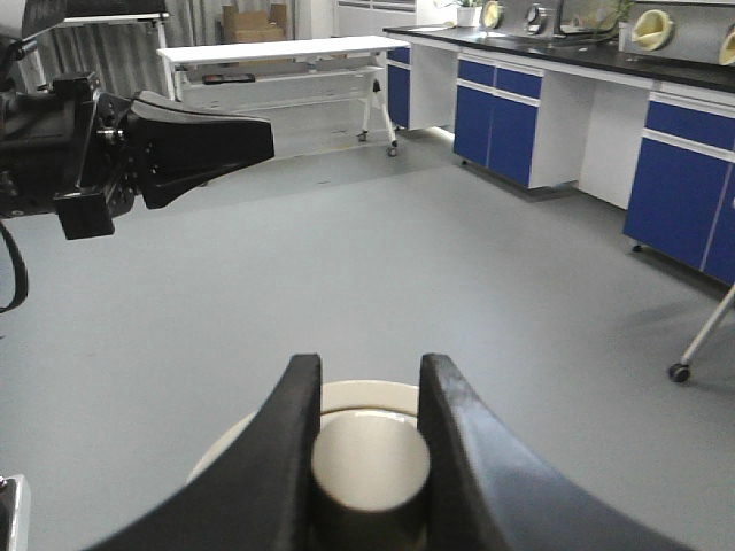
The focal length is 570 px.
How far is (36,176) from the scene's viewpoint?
283mm

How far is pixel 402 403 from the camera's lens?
151 mm

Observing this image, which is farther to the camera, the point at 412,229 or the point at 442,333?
the point at 412,229

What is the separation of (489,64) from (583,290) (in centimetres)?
146.3

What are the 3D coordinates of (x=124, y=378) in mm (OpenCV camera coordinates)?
(-752, 381, 1742)

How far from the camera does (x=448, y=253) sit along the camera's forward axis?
8.199 feet

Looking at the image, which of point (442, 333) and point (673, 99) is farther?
point (673, 99)

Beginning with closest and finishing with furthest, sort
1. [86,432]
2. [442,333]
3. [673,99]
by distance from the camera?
1. [86,432]
2. [442,333]
3. [673,99]

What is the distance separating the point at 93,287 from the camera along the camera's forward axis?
2.263m

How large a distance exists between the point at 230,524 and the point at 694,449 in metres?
1.695

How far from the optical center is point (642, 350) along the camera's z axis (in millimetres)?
1852

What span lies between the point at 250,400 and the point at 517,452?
5.411 feet

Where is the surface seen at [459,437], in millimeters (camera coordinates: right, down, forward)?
(14, 29, 89)

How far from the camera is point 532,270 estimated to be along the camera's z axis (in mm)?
2353

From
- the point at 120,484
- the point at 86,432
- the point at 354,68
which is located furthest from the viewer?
the point at 354,68

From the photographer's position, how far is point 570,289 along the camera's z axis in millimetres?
2206

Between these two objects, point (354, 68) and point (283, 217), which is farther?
point (354, 68)

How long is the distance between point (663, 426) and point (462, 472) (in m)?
1.705

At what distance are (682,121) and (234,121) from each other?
7.226 ft

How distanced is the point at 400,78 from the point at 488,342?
261.3 centimetres

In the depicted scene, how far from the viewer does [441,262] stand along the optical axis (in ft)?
7.942

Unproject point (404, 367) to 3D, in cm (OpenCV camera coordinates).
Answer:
(10.7, 35.6, 177.2)

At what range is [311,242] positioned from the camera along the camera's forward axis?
8.556ft
